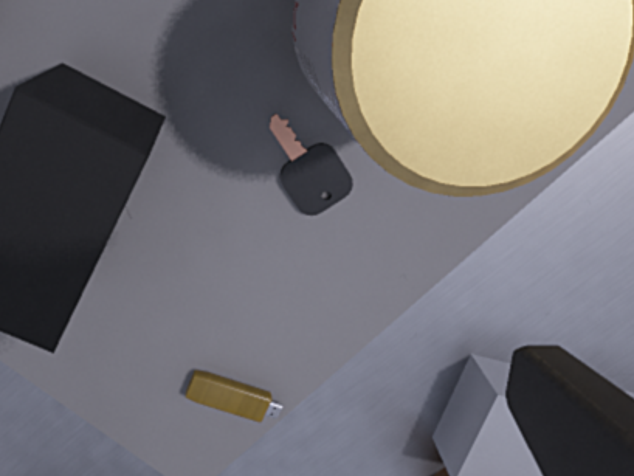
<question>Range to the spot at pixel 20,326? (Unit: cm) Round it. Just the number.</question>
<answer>22</answer>
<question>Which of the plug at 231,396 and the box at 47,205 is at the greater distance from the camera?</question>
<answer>plug</answer>
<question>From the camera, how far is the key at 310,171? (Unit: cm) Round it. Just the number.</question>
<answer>28</answer>
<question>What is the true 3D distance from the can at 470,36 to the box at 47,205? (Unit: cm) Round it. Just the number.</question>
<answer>13</answer>
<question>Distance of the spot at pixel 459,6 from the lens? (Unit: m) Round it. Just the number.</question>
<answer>0.16</answer>
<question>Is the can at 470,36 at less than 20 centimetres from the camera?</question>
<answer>Yes.</answer>
